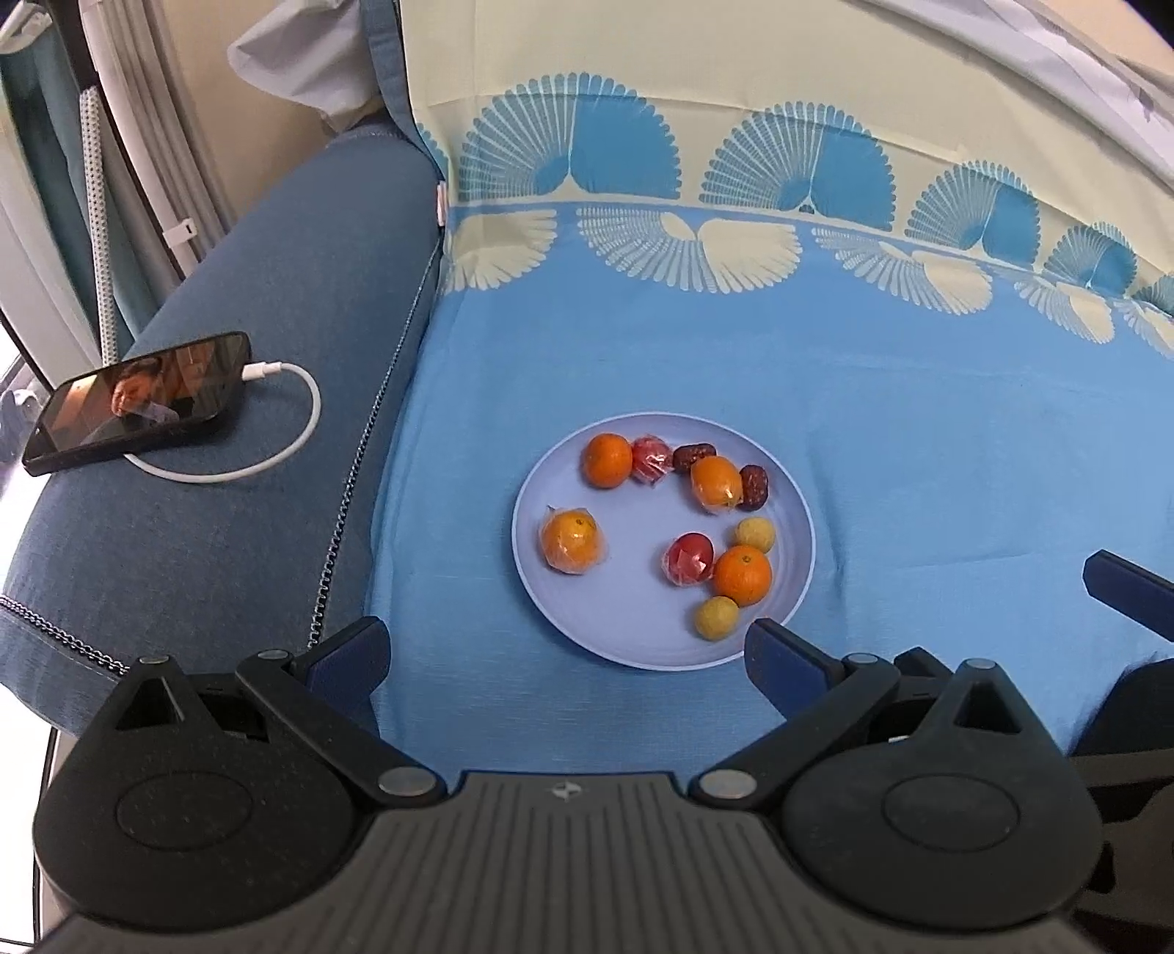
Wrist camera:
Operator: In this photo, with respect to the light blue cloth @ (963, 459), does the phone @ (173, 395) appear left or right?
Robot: left
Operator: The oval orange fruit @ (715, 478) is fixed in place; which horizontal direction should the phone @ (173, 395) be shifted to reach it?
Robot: right
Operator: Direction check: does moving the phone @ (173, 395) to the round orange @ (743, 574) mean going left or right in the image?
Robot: right
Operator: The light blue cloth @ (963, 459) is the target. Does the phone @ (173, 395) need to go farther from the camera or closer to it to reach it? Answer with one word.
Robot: farther
